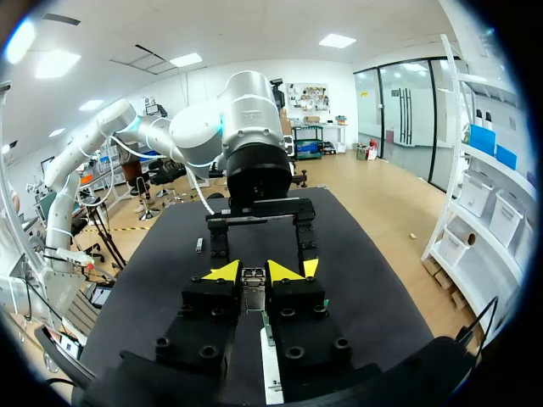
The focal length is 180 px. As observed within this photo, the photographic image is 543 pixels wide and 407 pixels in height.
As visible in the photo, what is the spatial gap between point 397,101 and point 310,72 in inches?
83.20

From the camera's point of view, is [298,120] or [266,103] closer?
[266,103]

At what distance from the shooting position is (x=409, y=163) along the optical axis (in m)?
2.646

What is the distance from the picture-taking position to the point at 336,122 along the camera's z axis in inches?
152.39

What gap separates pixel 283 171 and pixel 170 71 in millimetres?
4695

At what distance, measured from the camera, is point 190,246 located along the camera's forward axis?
458 millimetres

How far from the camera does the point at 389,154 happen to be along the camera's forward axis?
3.228 m

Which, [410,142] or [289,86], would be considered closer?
[410,142]

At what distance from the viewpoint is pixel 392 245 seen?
123.7cm

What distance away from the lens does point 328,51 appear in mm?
2821

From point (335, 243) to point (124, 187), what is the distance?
15.837 feet

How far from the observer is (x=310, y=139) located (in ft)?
12.438

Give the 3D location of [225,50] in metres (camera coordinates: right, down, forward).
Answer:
(-0.720, -3.026, 2.702)

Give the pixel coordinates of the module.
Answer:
(252,287)

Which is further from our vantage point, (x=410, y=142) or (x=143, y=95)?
(x=143, y=95)

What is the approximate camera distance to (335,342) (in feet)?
0.148

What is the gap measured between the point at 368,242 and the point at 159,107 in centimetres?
444.8

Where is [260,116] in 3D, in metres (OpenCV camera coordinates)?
(-0.001, -0.118, 0.241)
